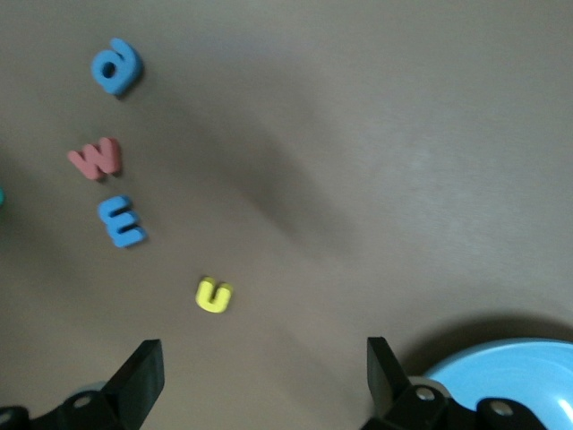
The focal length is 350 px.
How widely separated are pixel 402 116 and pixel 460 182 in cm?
6.0

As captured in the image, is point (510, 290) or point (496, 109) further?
point (510, 290)

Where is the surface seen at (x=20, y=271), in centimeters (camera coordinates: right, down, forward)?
(-22.4, 4.6, 28.7)

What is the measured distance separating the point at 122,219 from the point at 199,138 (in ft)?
0.279

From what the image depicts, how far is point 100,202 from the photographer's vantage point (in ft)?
0.865

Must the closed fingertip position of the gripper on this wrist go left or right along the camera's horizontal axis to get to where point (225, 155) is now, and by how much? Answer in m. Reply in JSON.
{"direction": "left", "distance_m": 0.034}

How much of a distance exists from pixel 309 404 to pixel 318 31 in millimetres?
286

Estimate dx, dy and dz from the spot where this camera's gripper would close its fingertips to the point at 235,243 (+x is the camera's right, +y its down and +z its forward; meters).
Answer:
(-0.029, -0.040, 0.097)

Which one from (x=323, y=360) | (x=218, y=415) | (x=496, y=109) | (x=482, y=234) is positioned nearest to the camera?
(x=496, y=109)

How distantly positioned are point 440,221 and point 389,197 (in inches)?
1.60

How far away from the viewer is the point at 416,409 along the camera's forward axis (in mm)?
97

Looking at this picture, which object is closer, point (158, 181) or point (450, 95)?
point (450, 95)

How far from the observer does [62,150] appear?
256 millimetres

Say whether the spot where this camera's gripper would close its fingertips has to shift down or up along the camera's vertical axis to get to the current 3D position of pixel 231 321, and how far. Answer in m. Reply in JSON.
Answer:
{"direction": "down", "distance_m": 0.024}

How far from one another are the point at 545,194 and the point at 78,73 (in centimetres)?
33.2

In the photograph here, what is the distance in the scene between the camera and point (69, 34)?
23.5 centimetres

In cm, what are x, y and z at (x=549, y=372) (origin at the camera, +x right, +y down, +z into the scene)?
(19.5, 11.6, 25.7)

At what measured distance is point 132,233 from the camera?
260mm

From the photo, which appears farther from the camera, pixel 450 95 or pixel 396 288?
pixel 396 288

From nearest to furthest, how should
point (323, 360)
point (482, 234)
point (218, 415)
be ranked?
point (482, 234)
point (323, 360)
point (218, 415)

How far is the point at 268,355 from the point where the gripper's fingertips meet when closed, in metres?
0.131

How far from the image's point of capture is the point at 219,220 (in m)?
0.258

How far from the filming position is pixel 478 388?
0.868 feet

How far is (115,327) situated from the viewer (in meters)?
0.291

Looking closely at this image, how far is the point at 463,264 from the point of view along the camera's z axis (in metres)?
0.248

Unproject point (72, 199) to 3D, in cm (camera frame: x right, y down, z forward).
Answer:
(-16.7, -1.3, 26.5)

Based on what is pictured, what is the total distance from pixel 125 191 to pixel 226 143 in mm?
87
